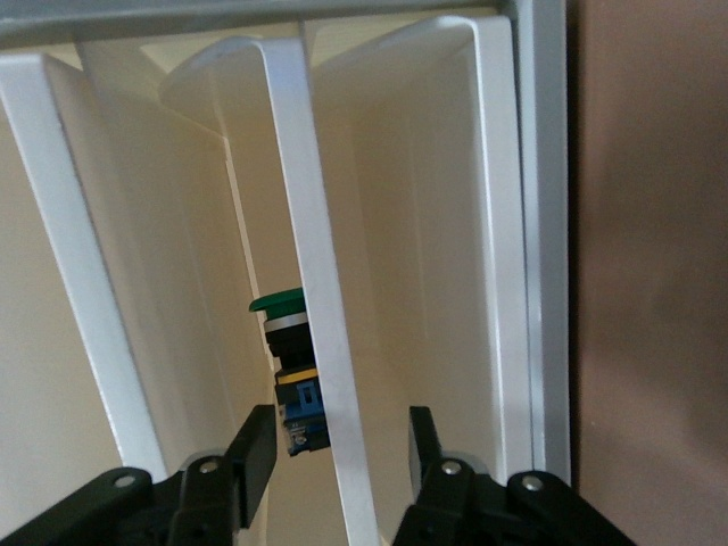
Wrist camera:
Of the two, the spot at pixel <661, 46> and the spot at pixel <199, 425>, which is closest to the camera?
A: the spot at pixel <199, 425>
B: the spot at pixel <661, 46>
B

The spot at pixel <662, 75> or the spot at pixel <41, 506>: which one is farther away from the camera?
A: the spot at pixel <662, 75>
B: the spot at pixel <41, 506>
B

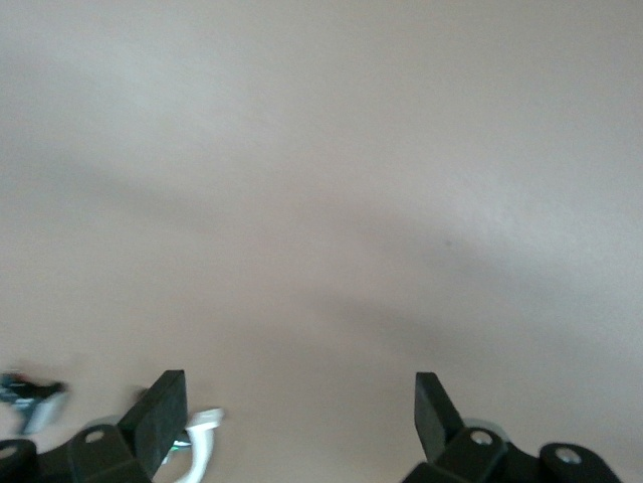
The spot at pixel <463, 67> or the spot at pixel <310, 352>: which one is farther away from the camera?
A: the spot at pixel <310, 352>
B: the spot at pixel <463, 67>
A

